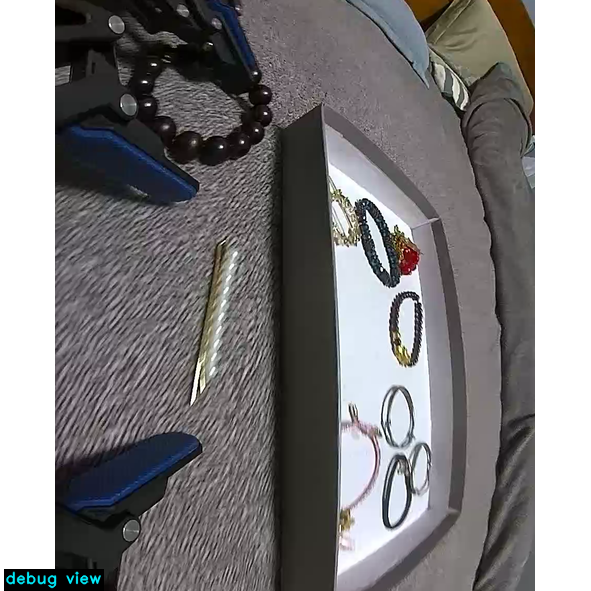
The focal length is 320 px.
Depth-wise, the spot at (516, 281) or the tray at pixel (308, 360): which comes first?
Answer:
the tray at pixel (308, 360)
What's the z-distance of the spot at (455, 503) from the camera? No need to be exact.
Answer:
22cm
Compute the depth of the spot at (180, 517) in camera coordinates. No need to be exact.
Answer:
9cm
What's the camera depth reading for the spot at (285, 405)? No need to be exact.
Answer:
14cm
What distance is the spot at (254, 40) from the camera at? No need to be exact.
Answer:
20cm
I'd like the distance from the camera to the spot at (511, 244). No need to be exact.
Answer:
63cm
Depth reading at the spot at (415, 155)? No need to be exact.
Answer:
38cm
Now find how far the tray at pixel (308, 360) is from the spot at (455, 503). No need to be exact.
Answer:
23cm
